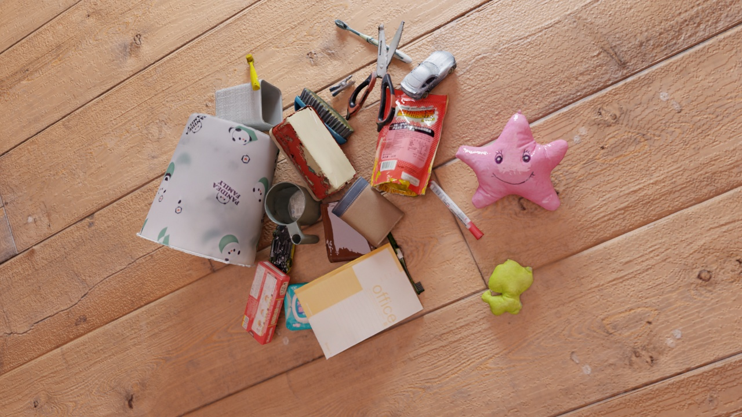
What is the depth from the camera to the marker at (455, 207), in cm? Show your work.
Edges: (429, 181), (481, 238)
True size parallel to the image plane ≈ 14.4 cm
Apparent size = √((481 - 429)² + (238 - 181)²) = 77 px
Focal length ≈ 530 px
Distance = focal length · true size / apparent size = 530 · 14.4 / 77 = 99.1 cm
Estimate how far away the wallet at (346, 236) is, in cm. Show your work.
Edges: (337, 200), (349, 261)
True size parallel to the image plane ≈ 12.2 cm
Apparent size = √((349 - 337)² + (261 - 200)²) = 62 px
Distance = focal length · true size / apparent size = 530 · 12.2 / 62 = 104.3 cm
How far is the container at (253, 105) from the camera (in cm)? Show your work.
Edges: (215, 105), (282, 105)
True size parallel to the image plane ≈ 13.8 cm
Apparent size = 282 - 215 = 67 px
Distance = focal length · true size / apparent size = 530 · 13.8 / 67 = 109.2 cm
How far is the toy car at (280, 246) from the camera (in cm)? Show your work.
Edges: (285, 227), (279, 269)
True size parallel to the image plane ≈ 8.8 cm
Apparent size = √((285 - 279)² + (269 - 227)²) = 42 px
Distance = focal length · true size / apparent size = 530 · 8.8 / 42 = 111.0 cm
